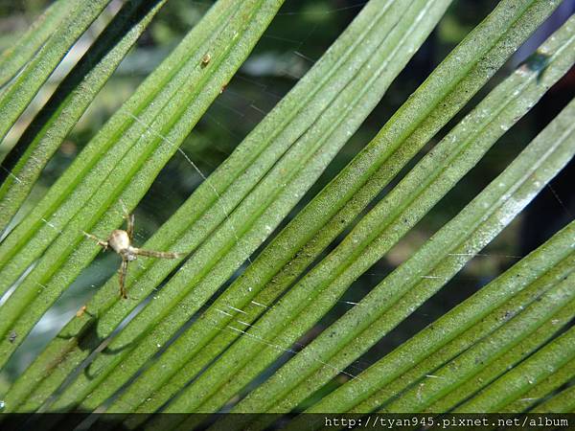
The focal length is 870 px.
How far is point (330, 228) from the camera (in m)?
0.127
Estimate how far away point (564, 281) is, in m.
0.119
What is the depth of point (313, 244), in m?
0.128
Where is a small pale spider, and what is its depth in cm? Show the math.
Position in the image: (127, 249)
Edge pixels: (84, 232), (181, 257)
Size in pixels = sqrt((181 - 84)**2 + (257 - 232)**2) = 100 px
True size ~ 1.5 cm
Distance from the camera = focal length * true size / size in pixels = 870 * 1.5 / 100 = 13.1 cm
